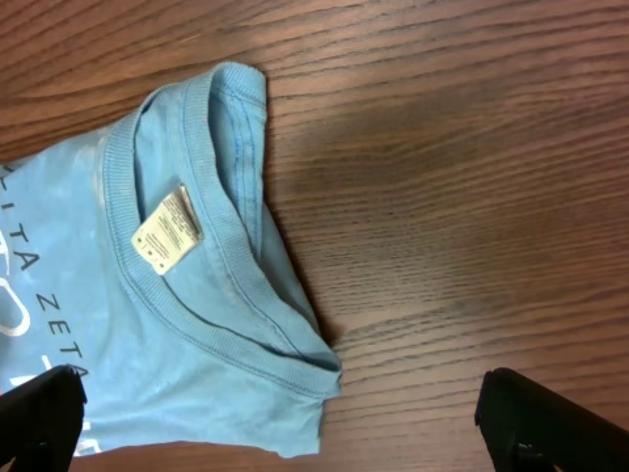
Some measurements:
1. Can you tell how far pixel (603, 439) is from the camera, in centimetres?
The depth is 6.5 centimetres.
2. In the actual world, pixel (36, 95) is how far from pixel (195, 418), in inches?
Somewhere around 8.5 inches.
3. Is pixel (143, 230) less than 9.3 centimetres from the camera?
Nope
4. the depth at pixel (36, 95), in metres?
I'd say 0.228 metres.
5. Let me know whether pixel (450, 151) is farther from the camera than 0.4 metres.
Nope
